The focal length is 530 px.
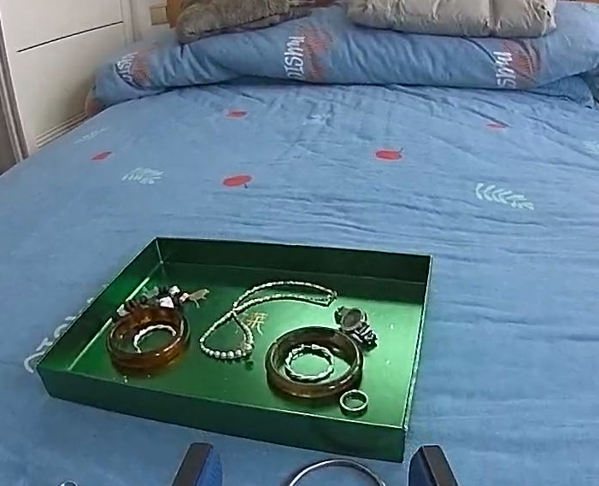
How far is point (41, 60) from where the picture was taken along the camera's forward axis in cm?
155.3

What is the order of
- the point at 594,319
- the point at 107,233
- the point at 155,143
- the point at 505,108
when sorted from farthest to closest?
the point at 505,108, the point at 155,143, the point at 107,233, the point at 594,319

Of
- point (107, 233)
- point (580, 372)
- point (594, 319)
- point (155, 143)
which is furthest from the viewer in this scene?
point (155, 143)

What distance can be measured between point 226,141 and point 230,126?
0.099 meters

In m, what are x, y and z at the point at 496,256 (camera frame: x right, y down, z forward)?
(0.214, 0.011, 0.547)

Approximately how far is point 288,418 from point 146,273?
282 millimetres

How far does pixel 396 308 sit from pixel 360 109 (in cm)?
72.8

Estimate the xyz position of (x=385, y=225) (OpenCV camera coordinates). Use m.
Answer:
(0.103, -0.021, 0.628)

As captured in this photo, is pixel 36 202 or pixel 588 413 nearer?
pixel 588 413

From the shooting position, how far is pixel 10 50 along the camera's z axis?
55.48 inches

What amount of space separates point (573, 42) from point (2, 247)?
1.337 metres

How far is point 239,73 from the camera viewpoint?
1.418 meters

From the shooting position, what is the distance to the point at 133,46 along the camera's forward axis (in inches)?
61.40

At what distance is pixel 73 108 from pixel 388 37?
1.126m

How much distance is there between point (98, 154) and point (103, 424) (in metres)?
0.765

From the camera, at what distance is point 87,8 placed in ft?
5.669

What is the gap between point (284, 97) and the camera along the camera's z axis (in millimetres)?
1278

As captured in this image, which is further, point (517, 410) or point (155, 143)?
point (155, 143)

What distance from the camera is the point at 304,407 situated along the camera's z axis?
14.62 inches

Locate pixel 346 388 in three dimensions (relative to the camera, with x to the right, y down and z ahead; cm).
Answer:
(3.6, 10.9, 38.6)

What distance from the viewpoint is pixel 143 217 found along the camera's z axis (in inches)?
27.73

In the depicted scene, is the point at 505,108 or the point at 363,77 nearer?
the point at 505,108

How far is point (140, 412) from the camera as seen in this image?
1.221 feet
